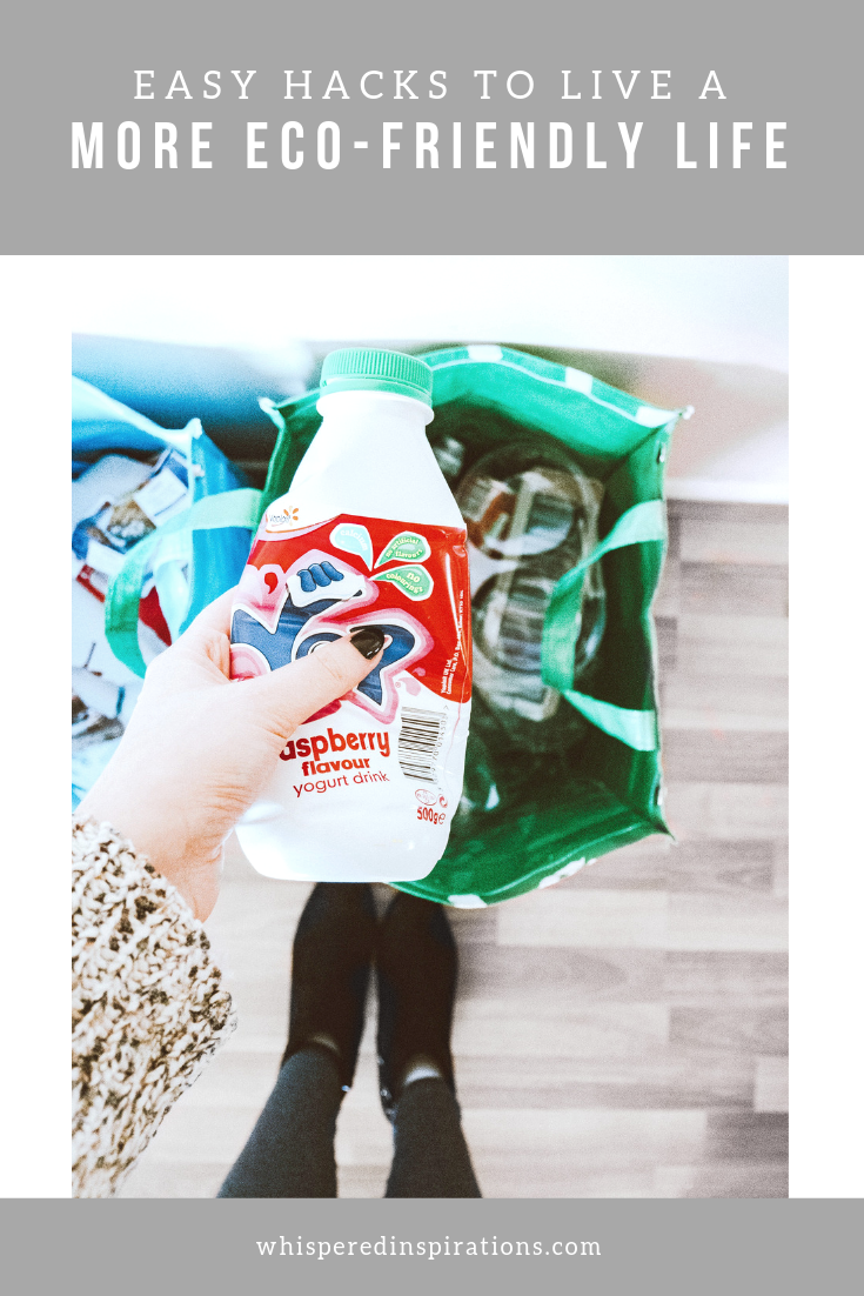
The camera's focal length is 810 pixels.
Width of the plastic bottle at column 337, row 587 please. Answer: 8.2 centimeters, roughly.
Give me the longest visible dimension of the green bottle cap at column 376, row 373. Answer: About 3.9 centimeters.
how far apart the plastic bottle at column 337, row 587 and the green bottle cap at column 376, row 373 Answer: My estimate is 7.7 centimeters.
